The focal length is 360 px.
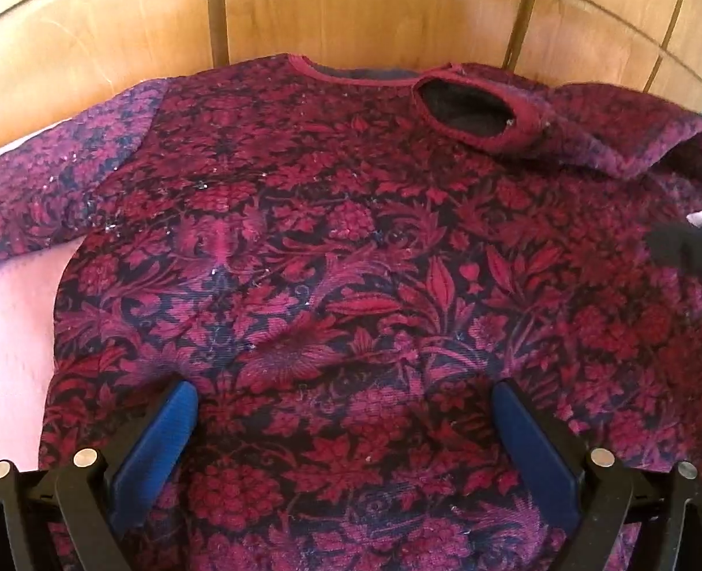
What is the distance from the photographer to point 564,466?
64mm

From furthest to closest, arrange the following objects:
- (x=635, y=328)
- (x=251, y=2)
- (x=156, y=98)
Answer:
(x=251, y=2) > (x=156, y=98) > (x=635, y=328)

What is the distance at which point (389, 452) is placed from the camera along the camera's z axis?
0.090 meters

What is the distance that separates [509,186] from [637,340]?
9.7 centimetres

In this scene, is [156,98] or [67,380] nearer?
[67,380]

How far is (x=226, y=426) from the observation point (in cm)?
9.5

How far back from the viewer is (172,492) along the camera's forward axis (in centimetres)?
8.2

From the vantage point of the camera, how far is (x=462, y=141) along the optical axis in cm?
18.4

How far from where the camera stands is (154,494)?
0.070 m

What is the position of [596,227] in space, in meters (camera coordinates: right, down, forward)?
(0.130, -0.030, 0.153)

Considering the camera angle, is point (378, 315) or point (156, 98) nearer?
point (378, 315)

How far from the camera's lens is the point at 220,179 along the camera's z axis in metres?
0.144

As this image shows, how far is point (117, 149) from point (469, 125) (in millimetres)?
207

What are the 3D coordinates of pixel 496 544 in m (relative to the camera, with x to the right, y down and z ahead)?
(0.042, 0.073, 0.074)

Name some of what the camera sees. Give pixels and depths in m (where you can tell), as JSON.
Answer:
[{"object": "sweater", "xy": [375, 303], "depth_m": 0.114}, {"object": "shoulder", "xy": [521, 84]}]

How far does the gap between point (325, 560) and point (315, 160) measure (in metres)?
0.156

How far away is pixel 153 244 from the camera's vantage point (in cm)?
12.0
